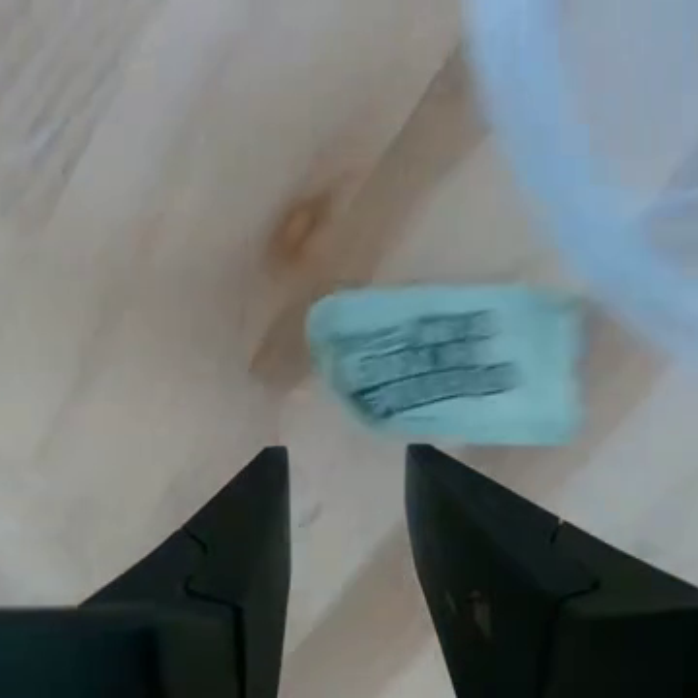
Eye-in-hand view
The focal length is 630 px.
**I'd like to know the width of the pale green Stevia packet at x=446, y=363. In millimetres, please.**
31 millimetres

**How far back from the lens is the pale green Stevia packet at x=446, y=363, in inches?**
4.8 inches

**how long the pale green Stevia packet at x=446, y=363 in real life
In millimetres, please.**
52 millimetres

